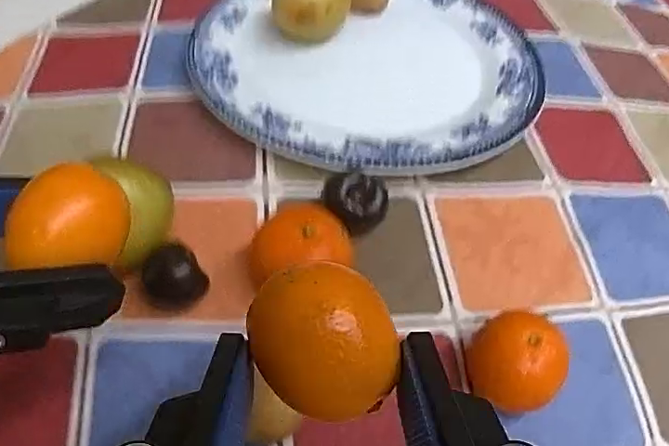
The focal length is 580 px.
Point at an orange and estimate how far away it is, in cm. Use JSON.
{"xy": [323, 342], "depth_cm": 11.0}
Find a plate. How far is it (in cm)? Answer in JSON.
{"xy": [437, 82], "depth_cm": 33.5}
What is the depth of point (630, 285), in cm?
24.8
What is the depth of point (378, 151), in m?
0.280
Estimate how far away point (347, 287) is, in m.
0.117
